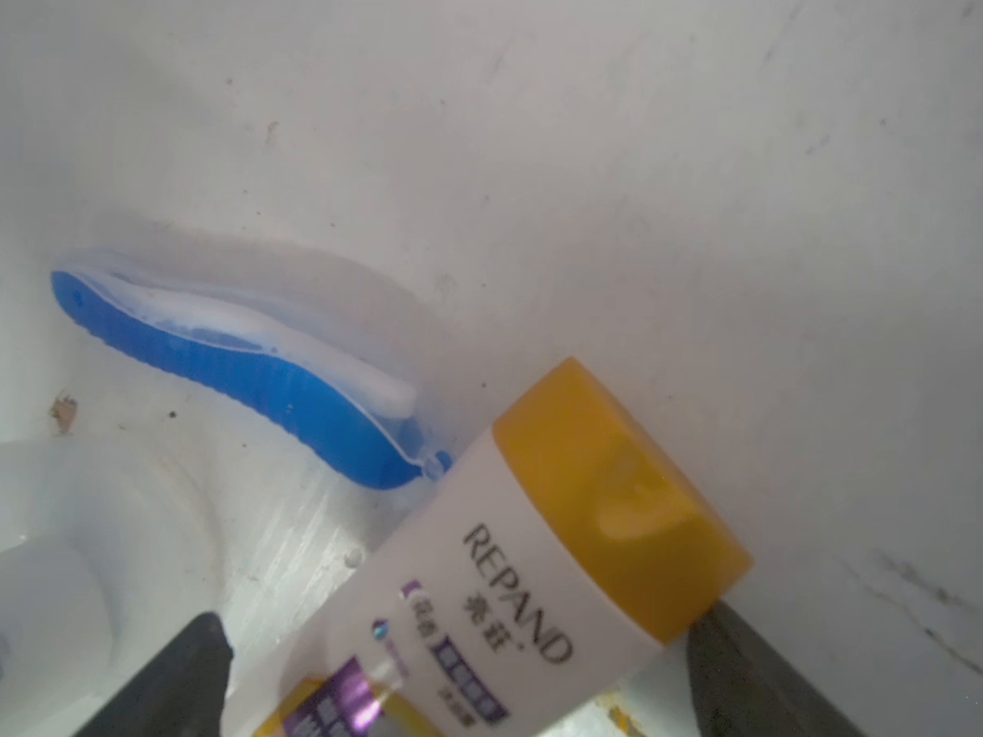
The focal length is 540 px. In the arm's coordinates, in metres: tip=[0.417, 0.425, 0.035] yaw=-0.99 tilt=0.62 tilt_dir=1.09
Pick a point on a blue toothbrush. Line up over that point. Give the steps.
Blue toothbrush: at (245, 378)
Going straight down, the gripper lands at: (454, 604)
Gap right in the picture ≈ -0.041 m
Gap up in the picture ≈ 0.043 m
Picture right, in the arm's axes = (cos(yaw), sin(yaw)) = (cos(-0.99), sin(-0.99)) = (0.549, -0.836)
Picture up, in the arm's axes = (-sin(yaw), cos(yaw)) = (0.836, 0.549)
Move = gap right × picture right + gap up × picture up = -0.041 × (0.549, -0.836) + 0.043 × (0.836, 0.549) = (0.013, 0.058) m
Target = tip + move = (0.417, 0.425) + (0.013, 0.058) = (0.430, 0.483) m
Length of the move = √(0.013² + 0.058²) = 0.059 m
Lined up before the move (within 0.02 m)? 0.059 ≥ 0.02, so no
